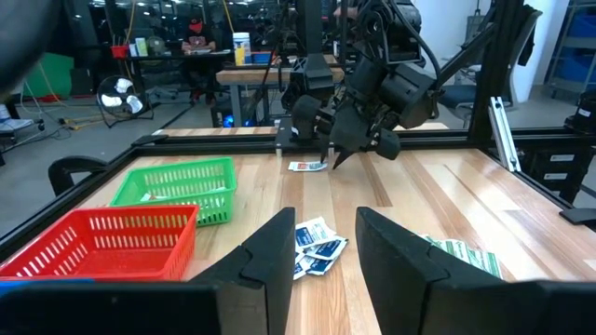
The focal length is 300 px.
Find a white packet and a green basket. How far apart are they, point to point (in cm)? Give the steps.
White packet: at (315, 234), depth ≈ 37.7 cm
Green basket: at (193, 182), depth ≈ 48.1 cm
Difference in the image plane ≈ 19.9 cm
Depth difference = 48.1 − 37.7 = 10.4 cm
Total distance = √(difference in the image plane² + depth difference²) = √(19.9² + 10.4²) = 22.5 cm
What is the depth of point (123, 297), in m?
0.035
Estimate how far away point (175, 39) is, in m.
3.747
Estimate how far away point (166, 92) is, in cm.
416.4
